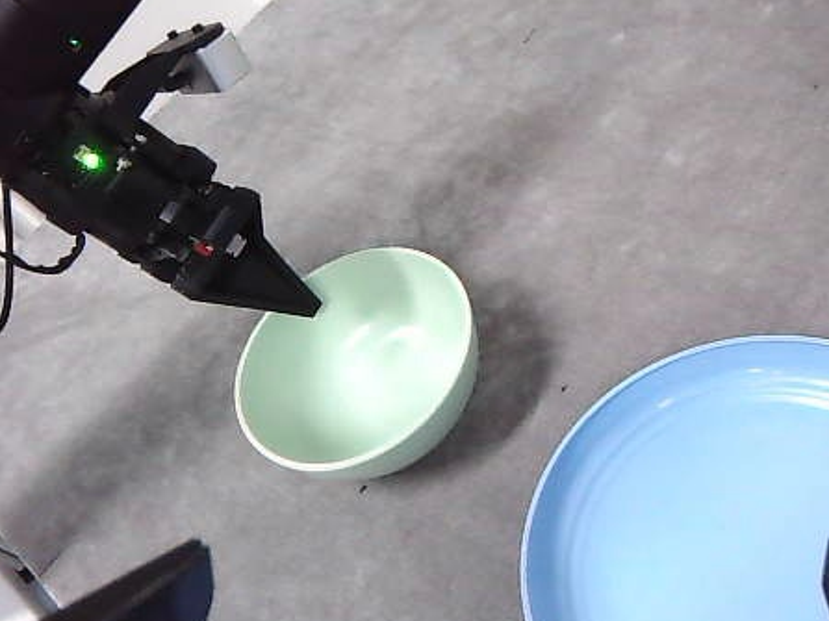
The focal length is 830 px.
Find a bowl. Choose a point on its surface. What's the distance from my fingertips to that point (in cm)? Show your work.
Where the fingertips would meet: at (523, 564), depth ≈ 12.3 cm
Bowl: at (358, 366), depth ≈ 49.1 cm
Forward = object depth − fingertip depth = 49.1 − 12.3 = 36.8 cm
Right of the fingertips ≈ -9.4 cm
Down from the fingertips ≈ -2.8 cm
Distance = √(forward² + right² + down²) = √(36.8² + (-9.4)² + (-2.8)²) = 38.1 cm
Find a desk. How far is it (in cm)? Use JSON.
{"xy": [707, 128], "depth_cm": 51.5}
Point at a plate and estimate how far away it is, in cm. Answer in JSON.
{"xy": [781, 571], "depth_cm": 34.7}
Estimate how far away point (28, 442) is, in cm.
58.6
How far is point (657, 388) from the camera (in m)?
0.397
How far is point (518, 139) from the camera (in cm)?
57.7
